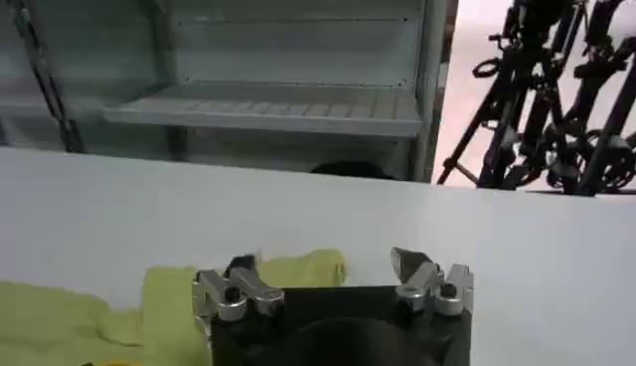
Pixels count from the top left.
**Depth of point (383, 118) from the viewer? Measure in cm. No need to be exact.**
~81 cm

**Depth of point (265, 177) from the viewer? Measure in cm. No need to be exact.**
~40 cm

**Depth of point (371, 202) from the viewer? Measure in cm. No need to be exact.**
~34 cm

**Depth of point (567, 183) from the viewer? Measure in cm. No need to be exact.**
~92 cm

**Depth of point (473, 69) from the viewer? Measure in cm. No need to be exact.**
~102 cm

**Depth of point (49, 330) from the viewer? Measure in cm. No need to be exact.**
~21 cm

